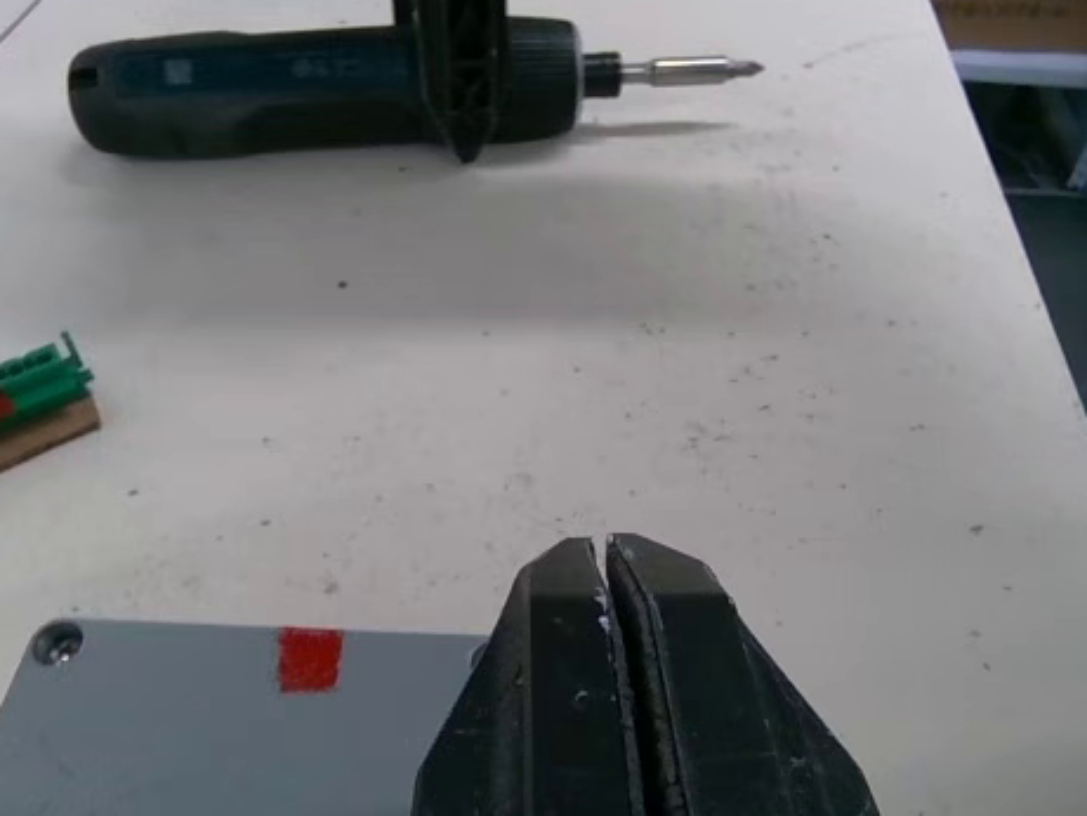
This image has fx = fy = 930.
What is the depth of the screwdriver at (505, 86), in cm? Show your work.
Actual span: about 23.6 cm
Edges: (72, 109), (755, 74)
Apparent span = sqrt((755 - 72)^2 + (109 - 74)^2) = 684 px
Depth = focal length * actual span / apparent span = 930 * 23.6 / 684 = 32.1 cm
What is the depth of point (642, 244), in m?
0.292
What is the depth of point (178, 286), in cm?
28.3
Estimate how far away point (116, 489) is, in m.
0.231
